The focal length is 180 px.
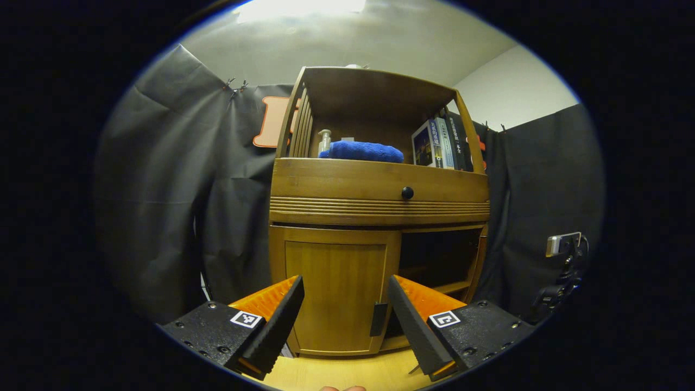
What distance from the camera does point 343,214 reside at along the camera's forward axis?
0.32 metres

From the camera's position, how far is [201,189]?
479 millimetres

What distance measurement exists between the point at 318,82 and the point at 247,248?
2.570 ft

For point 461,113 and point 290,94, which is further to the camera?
point 290,94

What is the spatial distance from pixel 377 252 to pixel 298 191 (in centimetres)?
20.4

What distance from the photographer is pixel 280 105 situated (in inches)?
27.52

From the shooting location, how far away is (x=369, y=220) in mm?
321

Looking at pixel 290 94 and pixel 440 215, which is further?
pixel 290 94

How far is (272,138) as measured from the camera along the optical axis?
67.7 cm

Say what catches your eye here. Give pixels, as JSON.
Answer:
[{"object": "pale wooden tabletop", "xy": [347, 374]}]

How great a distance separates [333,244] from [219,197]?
0.56m

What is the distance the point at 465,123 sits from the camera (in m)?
0.41

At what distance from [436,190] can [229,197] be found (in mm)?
716

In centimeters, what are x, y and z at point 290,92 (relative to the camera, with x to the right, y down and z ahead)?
(-30.6, -62.8, 72.8)

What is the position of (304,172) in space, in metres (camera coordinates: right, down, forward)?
(-0.085, -0.054, 0.326)

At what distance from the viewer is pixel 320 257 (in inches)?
12.34

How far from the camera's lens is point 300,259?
0.31 metres

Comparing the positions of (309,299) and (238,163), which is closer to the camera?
(309,299)
